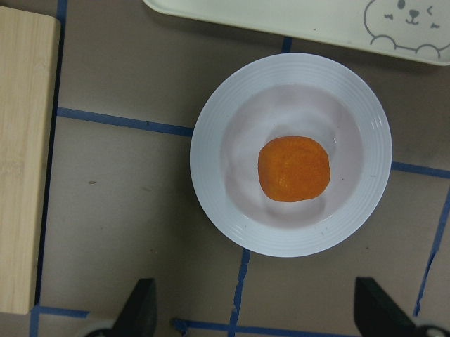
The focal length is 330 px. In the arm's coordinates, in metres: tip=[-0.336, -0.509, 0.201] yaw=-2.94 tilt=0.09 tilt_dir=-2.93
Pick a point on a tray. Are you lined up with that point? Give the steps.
Tray: pixel (410, 29)
Where the gripper would land: (222, 202)
Gap right in the picture ≈ 0.219 m
Gap up in the picture ≈ 0.190 m
Picture right, in the arm's axes = (cos(yaw), sin(yaw)) = (cos(-2.94), sin(-2.94)) = (-0.980, -0.200)
Picture up, in the arm's axes = (-sin(yaw), cos(yaw)) = (0.200, -0.980)
Move = gap right × picture right + gap up × picture up = 0.219 × (-0.980, -0.200) + 0.190 × (0.200, -0.980) = (-0.177, -0.230) m
Target = tip + move = (-0.336, -0.509) + (-0.177, -0.230) = (-0.513, -0.739) m
Distance to move = √((-0.177)² + (-0.230)²) = 0.290 m
Lined up (within 0.02 m)? 0.290 ≥ 0.02, so no
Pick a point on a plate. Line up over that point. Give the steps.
Plate: pixel (292, 94)
Where the gripper would land: (222, 202)
Gap right in the picture ≈ 0.078 m
Gap up in the picture ≈ 0.116 m
Picture right, in the arm's axes = (cos(yaw), sin(yaw)) = (cos(-2.94), sin(-2.94)) = (-0.980, -0.200)
Picture up, in the arm's axes = (-sin(yaw), cos(yaw)) = (0.200, -0.980)
Move = gap right × picture right + gap up × picture up = 0.078 × (-0.980, -0.200) + 0.116 × (0.200, -0.980) = (-0.053, -0.129) m
Target = tip + move = (-0.336, -0.509) + (-0.053, -0.129) = (-0.389, -0.638) m
Distance to move = √((-0.053)² + (-0.129)²) = 0.139 m
Lined up already (within 0.02 m)? 0.139 ≥ 0.02, so no
